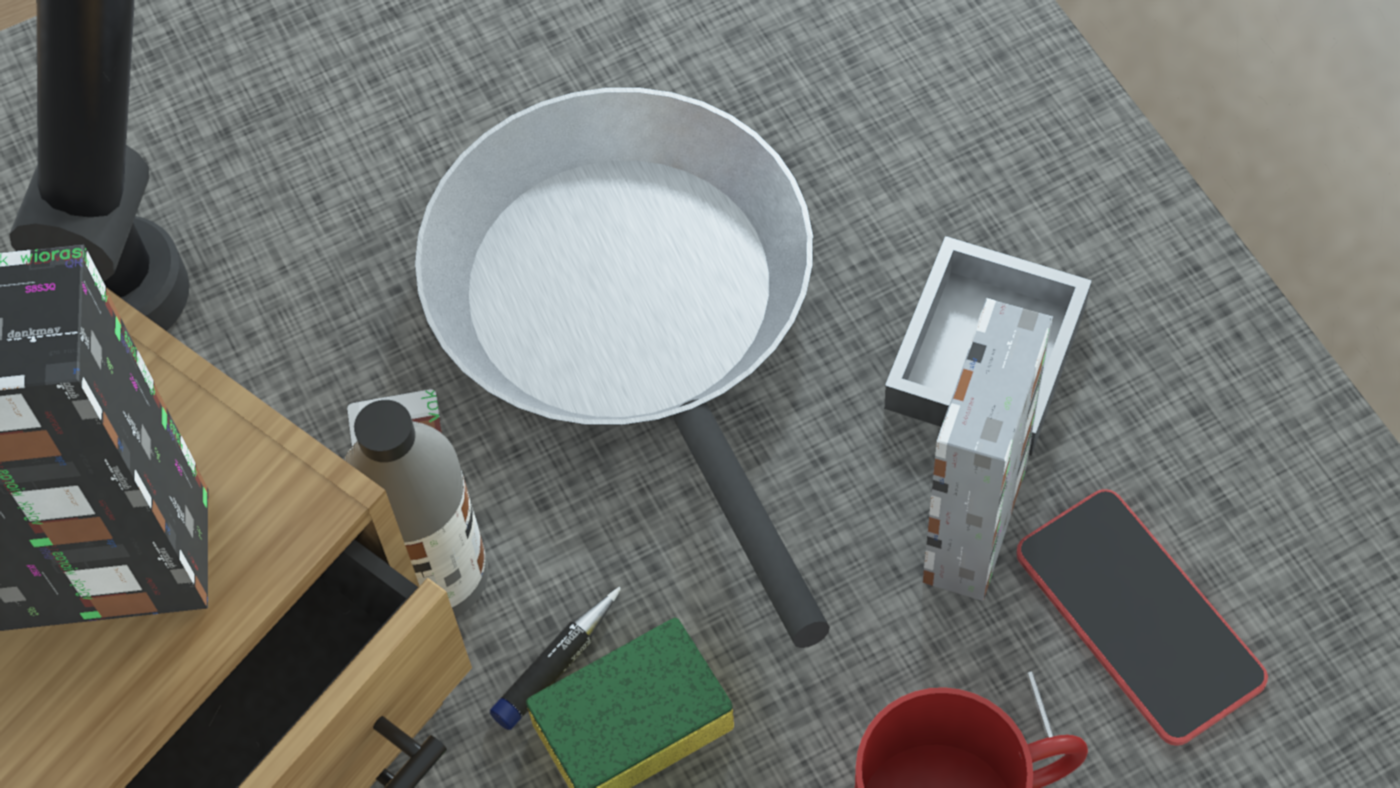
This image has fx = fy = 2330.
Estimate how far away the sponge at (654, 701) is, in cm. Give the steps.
True size ≈ 9.9 cm
Endpoints: (552, 758), (710, 670)
Apparent size = sqrt((710 - 552)^2 + (758 - 670)^2) = 181 px
Depth = focal length * true size / apparent size = 2330 * 9.9 / 181 = 127.4 cm
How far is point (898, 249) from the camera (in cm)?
144.6
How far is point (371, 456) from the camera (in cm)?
119.4
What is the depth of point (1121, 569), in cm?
132.7
